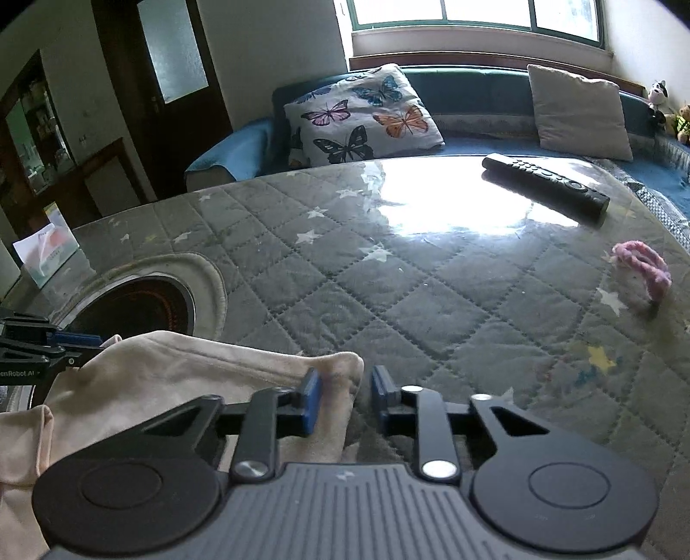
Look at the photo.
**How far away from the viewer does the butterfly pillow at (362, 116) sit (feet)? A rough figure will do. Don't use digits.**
four feet

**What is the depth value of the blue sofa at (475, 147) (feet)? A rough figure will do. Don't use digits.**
four feet

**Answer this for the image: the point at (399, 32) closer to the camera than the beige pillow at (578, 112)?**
no

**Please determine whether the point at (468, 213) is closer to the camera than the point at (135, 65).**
yes

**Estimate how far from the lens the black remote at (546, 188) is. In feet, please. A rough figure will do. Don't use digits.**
one foot

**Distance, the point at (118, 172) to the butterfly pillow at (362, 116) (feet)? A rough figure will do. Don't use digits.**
seven feet

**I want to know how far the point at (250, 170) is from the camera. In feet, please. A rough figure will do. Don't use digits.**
four feet

